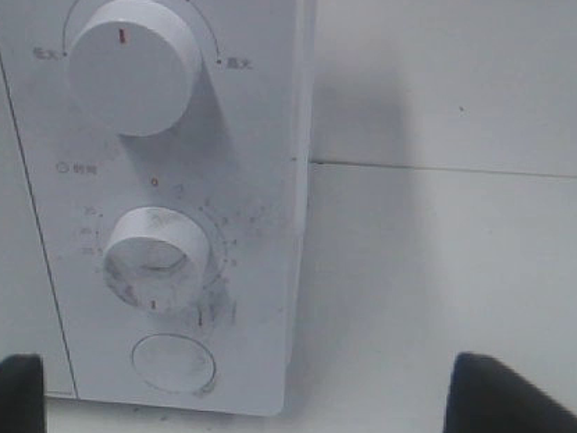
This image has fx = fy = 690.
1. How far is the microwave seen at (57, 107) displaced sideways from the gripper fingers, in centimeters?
6 centimeters to the left.
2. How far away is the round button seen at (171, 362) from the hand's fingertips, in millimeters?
178 millimeters.
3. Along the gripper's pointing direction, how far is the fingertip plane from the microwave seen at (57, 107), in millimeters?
126 millimeters.
